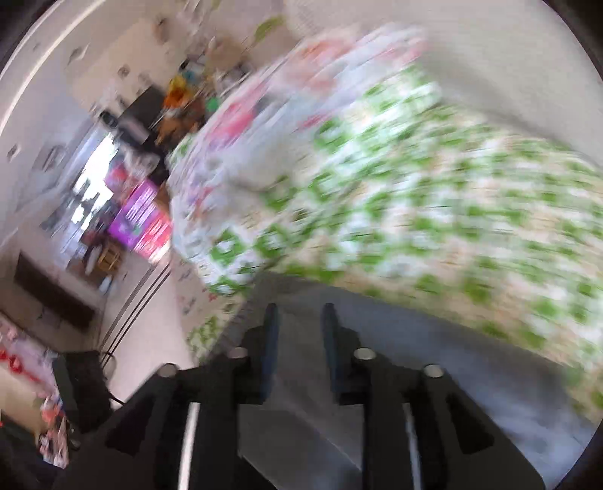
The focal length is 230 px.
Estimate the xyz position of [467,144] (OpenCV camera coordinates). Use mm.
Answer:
(206, -128, 208)

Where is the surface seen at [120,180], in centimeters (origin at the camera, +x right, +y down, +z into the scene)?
(-154.8, -59.2, 150.1)

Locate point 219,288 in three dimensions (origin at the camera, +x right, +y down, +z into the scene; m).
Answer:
(-0.108, 0.054, 0.300)

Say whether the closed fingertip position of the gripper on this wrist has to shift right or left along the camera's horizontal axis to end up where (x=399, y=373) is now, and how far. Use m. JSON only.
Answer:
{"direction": "right", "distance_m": 0.034}

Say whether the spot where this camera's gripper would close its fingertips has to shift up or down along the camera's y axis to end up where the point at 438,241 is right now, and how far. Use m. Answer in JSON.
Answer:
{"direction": "up", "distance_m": 0.043}

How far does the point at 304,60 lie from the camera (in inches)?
7.59

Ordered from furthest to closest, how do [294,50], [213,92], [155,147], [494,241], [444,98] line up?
[155,147] → [213,92] → [444,98] → [294,50] → [494,241]

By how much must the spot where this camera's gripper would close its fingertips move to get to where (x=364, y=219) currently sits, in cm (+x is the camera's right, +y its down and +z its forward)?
(7.2, -6.9, 12.1)

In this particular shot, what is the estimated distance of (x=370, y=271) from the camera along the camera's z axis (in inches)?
8.74

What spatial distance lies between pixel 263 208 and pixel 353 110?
158 millimetres

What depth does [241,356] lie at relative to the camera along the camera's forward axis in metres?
0.076

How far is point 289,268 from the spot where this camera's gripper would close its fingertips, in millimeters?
147

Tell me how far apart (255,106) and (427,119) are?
23.2cm

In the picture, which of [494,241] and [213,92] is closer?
[494,241]

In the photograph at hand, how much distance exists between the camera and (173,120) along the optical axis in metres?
1.372

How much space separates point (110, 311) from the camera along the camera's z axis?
2.082m

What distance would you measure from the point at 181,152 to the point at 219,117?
0.321m

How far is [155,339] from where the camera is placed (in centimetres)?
119.9

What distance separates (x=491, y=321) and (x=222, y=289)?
1.011ft

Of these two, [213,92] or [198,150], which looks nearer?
[198,150]

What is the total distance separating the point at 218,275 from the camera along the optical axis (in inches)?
11.38

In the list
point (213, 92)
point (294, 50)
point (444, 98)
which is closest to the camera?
point (294, 50)

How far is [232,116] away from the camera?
0.718 ft

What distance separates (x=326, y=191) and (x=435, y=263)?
14.7 centimetres

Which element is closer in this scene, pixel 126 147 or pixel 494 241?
pixel 494 241

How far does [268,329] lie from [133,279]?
2.710m

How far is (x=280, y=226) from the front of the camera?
0.897 ft
